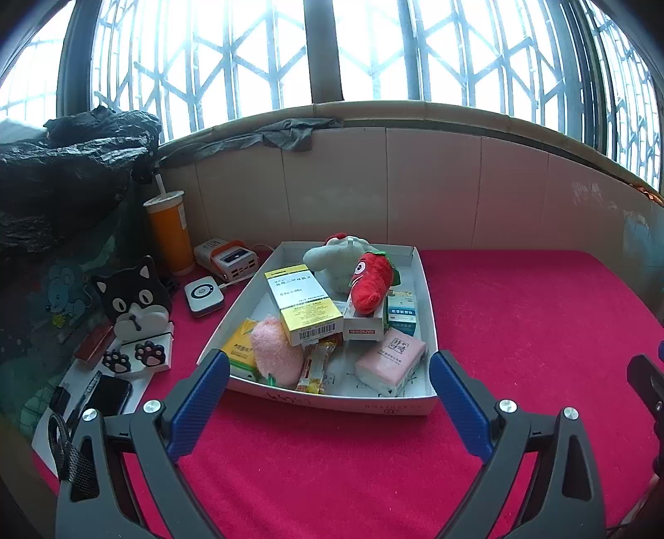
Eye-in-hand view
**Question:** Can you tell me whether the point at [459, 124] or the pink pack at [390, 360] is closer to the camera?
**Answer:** pink pack at [390, 360]

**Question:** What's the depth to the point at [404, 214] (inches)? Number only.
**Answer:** 19.2

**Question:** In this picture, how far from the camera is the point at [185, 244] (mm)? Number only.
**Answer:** 467

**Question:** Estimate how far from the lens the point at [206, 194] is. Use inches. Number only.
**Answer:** 19.3

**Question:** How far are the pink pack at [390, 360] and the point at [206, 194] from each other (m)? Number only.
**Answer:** 0.488

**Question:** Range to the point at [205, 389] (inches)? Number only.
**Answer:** 3.2

